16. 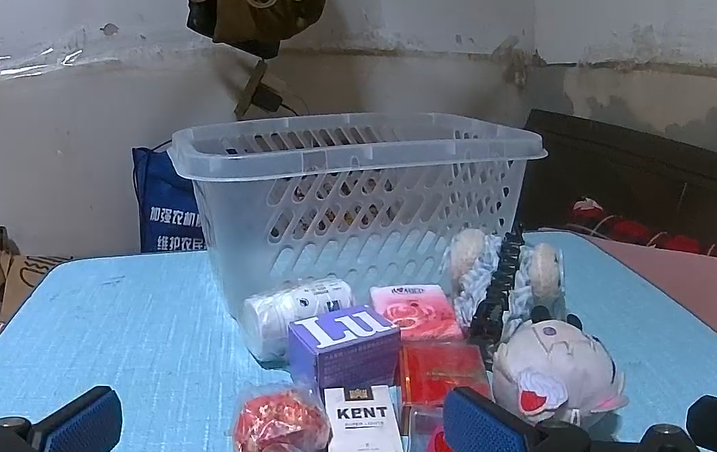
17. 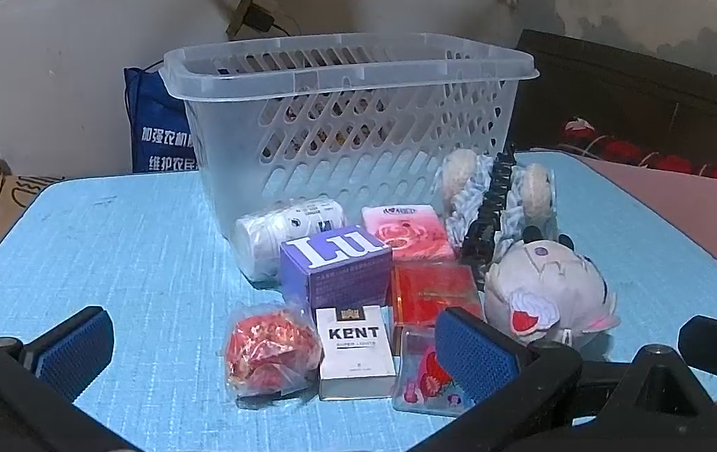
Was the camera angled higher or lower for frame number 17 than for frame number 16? Lower.
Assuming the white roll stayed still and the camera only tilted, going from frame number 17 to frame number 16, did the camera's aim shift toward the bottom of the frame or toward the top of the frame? Toward the top of the frame.
